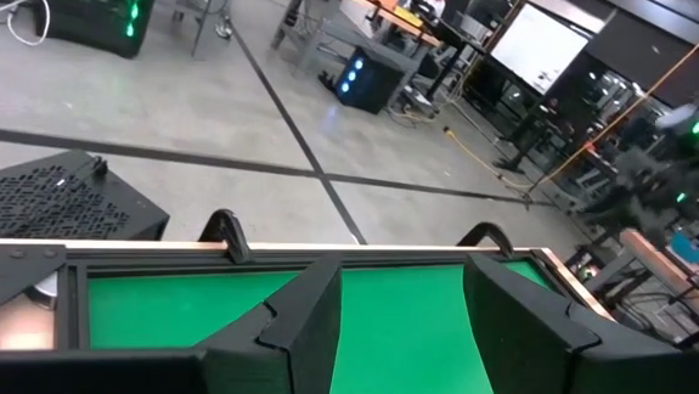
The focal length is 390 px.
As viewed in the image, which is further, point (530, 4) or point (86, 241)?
point (530, 4)

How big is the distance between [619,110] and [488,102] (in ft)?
6.491

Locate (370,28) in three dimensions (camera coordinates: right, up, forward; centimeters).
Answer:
(18.1, 145.2, 339.7)

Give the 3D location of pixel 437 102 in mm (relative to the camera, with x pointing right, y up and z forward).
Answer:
(1070, 1148, 4766)

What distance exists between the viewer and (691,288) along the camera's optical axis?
161.5cm

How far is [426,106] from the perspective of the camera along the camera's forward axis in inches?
168.27

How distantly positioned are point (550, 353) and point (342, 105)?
3.476m

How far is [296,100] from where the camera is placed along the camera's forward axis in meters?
3.026

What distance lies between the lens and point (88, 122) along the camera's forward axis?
5.793 feet

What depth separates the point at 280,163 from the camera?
2.269 metres

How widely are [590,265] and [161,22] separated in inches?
133.27

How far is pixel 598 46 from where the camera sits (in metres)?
4.235

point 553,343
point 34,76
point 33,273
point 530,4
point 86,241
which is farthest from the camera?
point 530,4

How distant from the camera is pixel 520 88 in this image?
15.759 ft

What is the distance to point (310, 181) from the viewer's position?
227.8cm

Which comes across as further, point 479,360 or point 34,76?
point 34,76

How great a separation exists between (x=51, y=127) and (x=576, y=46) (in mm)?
4784

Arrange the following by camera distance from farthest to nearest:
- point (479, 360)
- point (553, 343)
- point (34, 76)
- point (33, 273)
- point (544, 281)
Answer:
point (34, 76), point (544, 281), point (479, 360), point (33, 273), point (553, 343)

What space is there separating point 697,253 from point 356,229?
173.1 centimetres

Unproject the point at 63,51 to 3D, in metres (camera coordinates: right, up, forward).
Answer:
(-1.448, 0.738, 2.056)

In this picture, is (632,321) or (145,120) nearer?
(145,120)

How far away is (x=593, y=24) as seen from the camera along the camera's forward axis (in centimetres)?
434.0

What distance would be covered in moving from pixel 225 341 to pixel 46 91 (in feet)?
7.260
